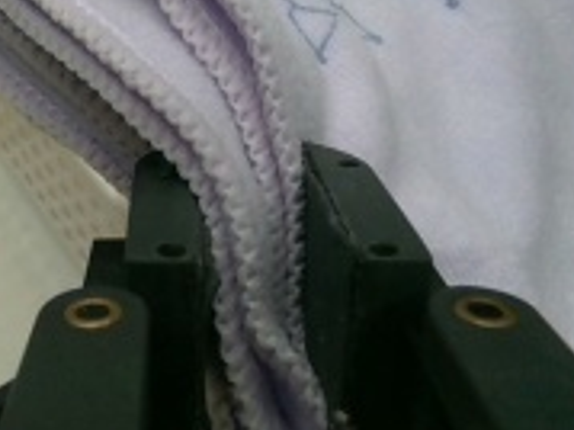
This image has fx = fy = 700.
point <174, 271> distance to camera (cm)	7.2
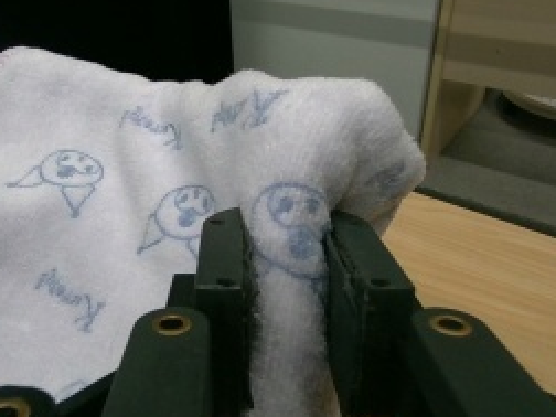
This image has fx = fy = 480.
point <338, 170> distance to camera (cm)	9.9
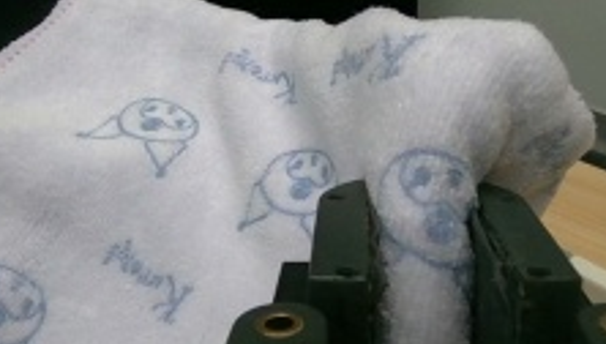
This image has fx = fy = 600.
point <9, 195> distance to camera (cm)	13.6
